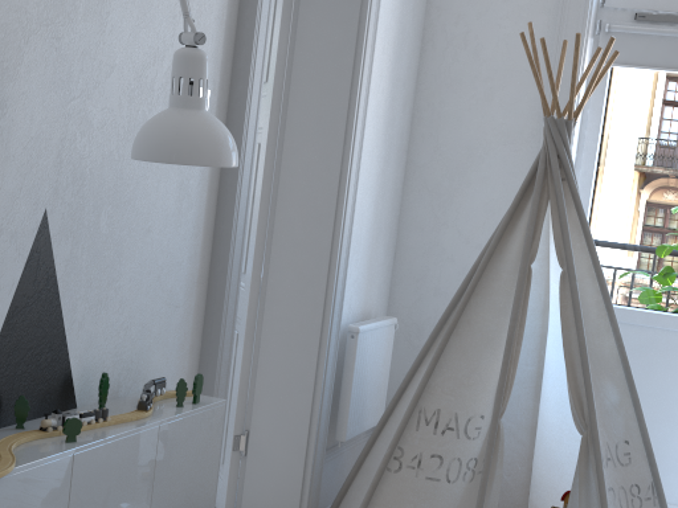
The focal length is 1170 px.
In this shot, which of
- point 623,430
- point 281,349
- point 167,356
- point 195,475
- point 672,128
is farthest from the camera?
point 672,128

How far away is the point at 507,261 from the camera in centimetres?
364

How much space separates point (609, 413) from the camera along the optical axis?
11.7 feet

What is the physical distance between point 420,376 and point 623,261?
1044 millimetres

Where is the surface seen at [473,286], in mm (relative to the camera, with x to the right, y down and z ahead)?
(414, 100, 3608)

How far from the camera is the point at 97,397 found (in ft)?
8.23

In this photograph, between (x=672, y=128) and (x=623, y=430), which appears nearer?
(x=623, y=430)

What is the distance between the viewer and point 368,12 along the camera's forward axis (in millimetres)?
3718

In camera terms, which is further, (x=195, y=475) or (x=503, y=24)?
(x=503, y=24)

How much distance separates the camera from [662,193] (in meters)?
4.34

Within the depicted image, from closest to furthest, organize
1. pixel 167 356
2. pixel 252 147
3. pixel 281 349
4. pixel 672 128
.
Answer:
pixel 167 356, pixel 252 147, pixel 281 349, pixel 672 128

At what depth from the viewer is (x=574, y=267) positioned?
3.52 meters

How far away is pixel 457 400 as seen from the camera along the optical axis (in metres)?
3.55

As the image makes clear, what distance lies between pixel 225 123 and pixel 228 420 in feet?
4.44

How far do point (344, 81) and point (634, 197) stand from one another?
130 centimetres

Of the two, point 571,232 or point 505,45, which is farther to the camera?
point 505,45

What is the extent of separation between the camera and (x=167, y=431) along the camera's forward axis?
2.45 m

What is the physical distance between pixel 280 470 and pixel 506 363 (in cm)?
89

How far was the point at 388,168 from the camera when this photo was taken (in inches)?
169

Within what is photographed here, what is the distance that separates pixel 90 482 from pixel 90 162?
638 millimetres

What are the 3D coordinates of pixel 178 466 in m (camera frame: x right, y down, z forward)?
(-0.35, 0.46, 2.52)

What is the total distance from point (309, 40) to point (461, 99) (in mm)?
883

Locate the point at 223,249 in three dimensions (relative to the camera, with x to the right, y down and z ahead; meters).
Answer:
(-0.29, -0.01, 2.95)
